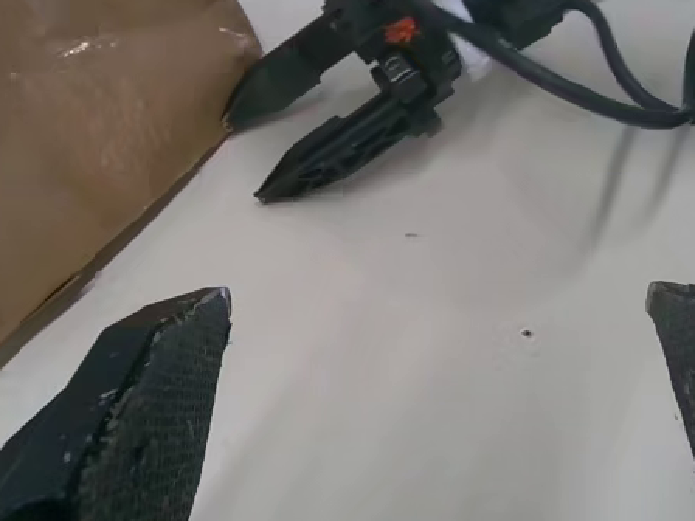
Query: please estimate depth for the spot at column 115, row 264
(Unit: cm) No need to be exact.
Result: 26 cm.
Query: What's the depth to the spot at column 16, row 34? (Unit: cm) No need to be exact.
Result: 22 cm.
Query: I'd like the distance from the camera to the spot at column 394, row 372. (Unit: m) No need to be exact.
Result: 0.22 m.
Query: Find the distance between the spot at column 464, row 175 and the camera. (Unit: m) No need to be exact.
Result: 0.28 m.
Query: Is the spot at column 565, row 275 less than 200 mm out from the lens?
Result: Nope.
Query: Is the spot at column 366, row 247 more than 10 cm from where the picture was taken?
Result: Yep.
